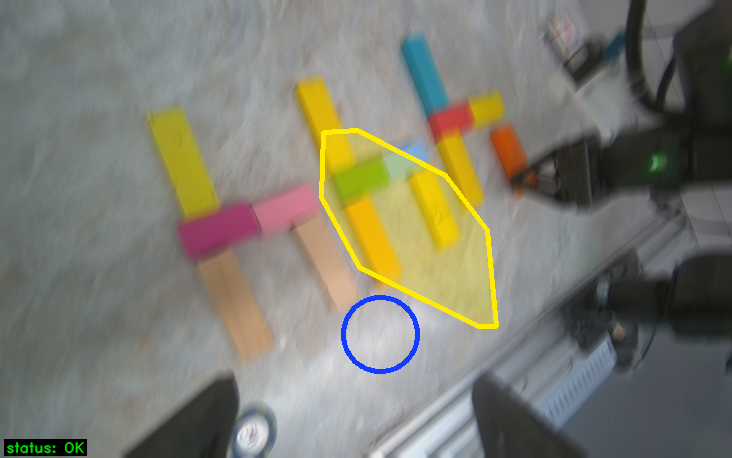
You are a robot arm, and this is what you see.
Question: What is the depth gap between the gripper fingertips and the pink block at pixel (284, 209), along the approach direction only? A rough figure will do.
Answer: around 171 millimeters

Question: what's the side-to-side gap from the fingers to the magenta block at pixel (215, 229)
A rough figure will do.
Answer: left 121 millimeters

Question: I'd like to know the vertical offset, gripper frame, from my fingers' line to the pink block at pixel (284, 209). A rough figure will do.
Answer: up 1 millimeter

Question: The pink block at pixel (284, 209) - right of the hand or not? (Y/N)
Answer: N

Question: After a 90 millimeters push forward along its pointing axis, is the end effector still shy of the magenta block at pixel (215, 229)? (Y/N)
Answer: Y

